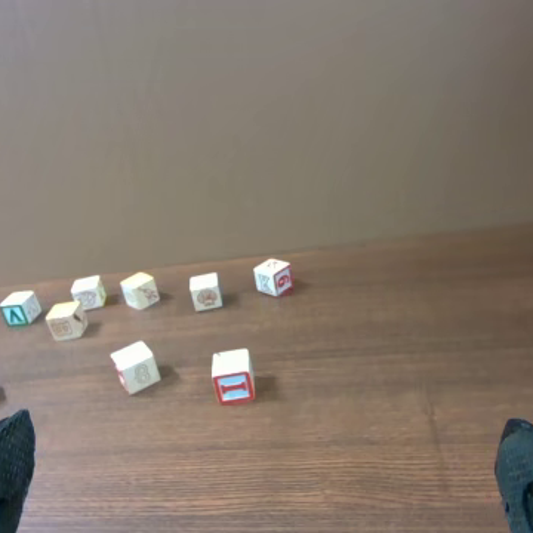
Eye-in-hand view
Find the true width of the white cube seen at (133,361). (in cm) 3.0
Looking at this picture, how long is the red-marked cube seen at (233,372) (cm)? 4.2
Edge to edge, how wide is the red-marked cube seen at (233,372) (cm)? 3.0
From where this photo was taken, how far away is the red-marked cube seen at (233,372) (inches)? 14.7
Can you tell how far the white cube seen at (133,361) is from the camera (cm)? 40.9
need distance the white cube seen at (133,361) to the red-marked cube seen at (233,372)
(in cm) 9.4
